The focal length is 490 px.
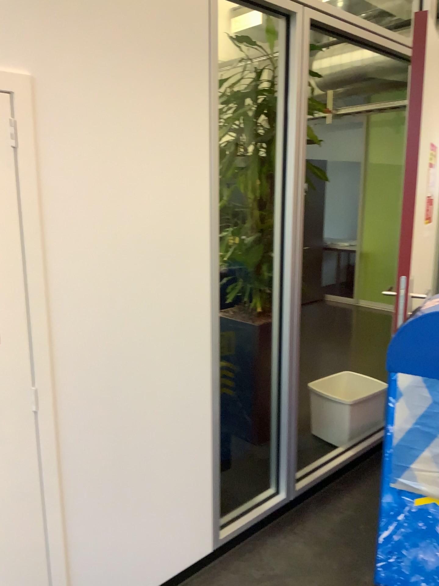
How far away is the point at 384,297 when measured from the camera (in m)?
2.86

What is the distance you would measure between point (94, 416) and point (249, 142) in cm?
168

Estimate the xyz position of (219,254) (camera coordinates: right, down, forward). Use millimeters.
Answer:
(5, -168, 2531)

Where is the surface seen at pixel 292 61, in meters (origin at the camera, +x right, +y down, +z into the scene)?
(0.29, -0.86, 1.88)

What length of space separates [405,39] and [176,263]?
1.55m

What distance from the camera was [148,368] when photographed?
158cm

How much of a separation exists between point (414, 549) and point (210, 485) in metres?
0.76

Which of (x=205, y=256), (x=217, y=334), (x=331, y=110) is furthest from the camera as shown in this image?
(x=331, y=110)

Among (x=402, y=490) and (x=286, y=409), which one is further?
(x=286, y=409)

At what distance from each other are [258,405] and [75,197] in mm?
1766

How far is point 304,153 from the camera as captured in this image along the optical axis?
98.9 inches

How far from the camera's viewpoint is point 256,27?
2438 millimetres

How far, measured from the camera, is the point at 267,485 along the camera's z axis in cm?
241

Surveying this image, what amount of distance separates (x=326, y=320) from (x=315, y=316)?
0.09 metres

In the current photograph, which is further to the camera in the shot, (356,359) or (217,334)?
(356,359)

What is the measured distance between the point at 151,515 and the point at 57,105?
133cm

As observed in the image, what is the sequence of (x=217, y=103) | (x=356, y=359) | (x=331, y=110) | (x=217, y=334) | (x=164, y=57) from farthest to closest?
1. (x=356, y=359)
2. (x=331, y=110)
3. (x=217, y=334)
4. (x=217, y=103)
5. (x=164, y=57)

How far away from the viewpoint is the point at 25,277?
1.26m

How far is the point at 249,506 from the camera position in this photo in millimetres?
2127

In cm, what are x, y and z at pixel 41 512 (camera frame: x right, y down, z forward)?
(-50, 64, 138)

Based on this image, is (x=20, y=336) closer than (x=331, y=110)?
Yes

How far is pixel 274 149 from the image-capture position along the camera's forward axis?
6.58ft

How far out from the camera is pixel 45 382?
4.36 ft
